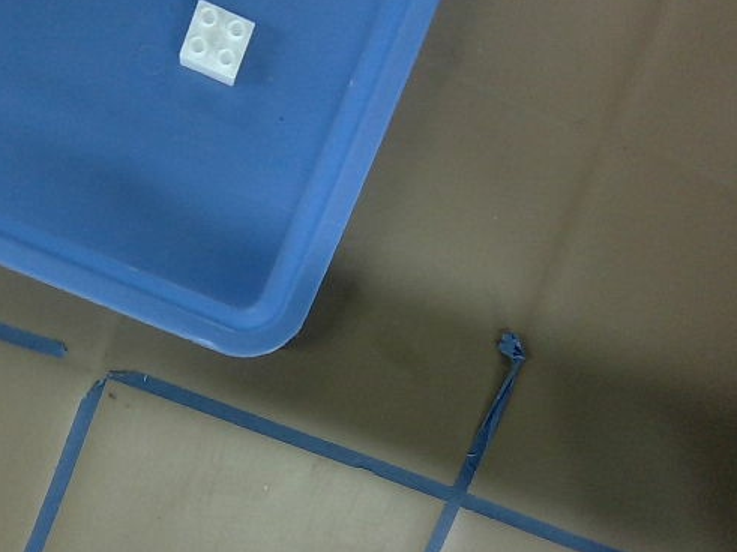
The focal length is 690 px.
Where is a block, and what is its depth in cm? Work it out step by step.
Location: (219, 35)
Opposite edges: (203, 74), (227, 11)
Size in the image = √((227 − 203)² + (74 − 11)²) = 67 px
True size ≈ 3.5 cm
Distance = focal length × true size / size in the image = 690 × 3.5 / 67 = 36.0 cm
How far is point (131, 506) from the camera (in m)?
0.431
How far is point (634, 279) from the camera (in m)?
0.442
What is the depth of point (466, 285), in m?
0.431
